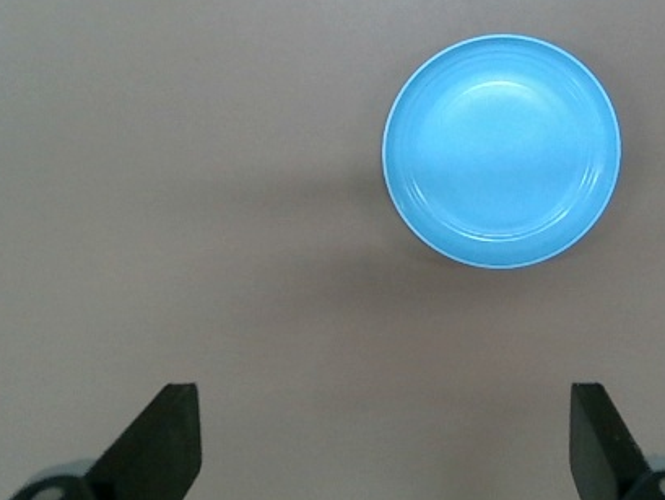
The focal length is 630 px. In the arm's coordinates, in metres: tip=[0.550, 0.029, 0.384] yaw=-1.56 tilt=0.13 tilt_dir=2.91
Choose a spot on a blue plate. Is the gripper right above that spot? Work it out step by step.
Blue plate: pixel (503, 153)
Going straight down, the gripper lands at: (427, 137)
Offset right in the picture ≈ 0.064 m
Offset up in the picture ≈ -0.016 m
Picture right, in the arm's axes = (cos(yaw), sin(yaw)) = (cos(-1.56), sin(-1.56)) = (0.011, -1.000)
Picture up, in the arm's axes = (-sin(yaw), cos(yaw)) = (1.000, 0.011)
Move = offset right * picture right + offset up * picture up = 0.064 * (0.011, -1.000) + (-0.016) * (1.000, 0.011) = (-0.015, -0.064) m
New position = tip + move = (0.550, 0.029) + (-0.015, -0.064) = (0.535, -0.035) m
Distance to move = sqrt((-0.015)^2 + (-0.064)^2) = 0.066 m
Lined up (within 0.02 m)? 0.066 >= 0.02, so no
